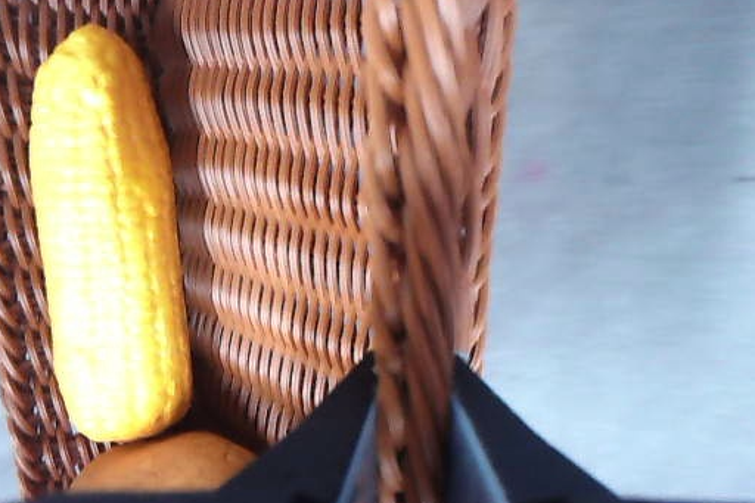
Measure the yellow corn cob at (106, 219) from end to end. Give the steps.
Real size: about 13.5 cm
Edge pixels: (82, 27), (134, 439)
Apparent size = sqrt((134 - 82)^2 + (439 - 27)^2) = 415 px
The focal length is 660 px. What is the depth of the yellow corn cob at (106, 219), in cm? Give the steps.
Depth = focal length * real size / apparent size = 660 * 13.5 / 415 = 21.5 cm
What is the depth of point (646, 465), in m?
0.321
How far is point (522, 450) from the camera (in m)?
0.092
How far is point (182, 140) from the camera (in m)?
0.225
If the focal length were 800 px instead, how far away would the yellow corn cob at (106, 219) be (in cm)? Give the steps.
Depth = focal length * real size / apparent size = 800 * 13.5 / 415 = 26.0 cm
